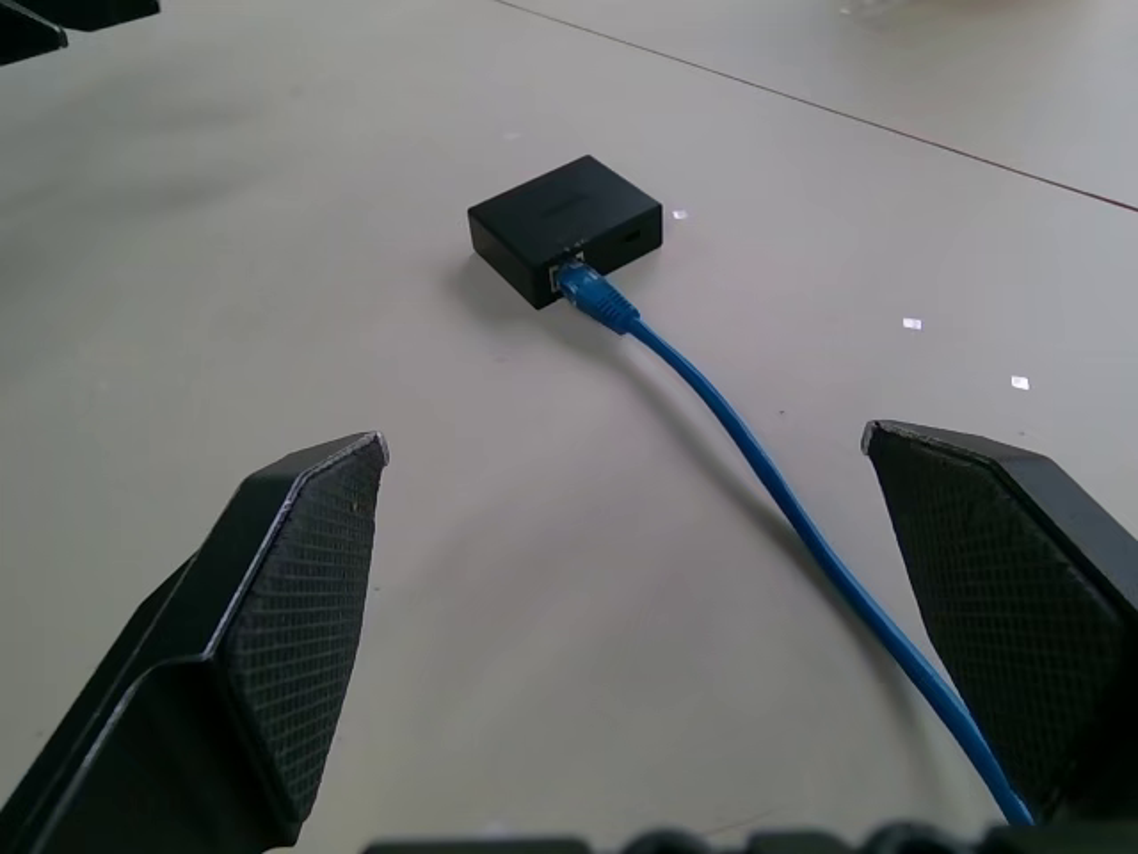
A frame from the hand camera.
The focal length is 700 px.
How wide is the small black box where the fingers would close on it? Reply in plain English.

Maybe 6.0 centimeters.

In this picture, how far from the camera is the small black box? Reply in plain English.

It's about 25.1 centimeters away.

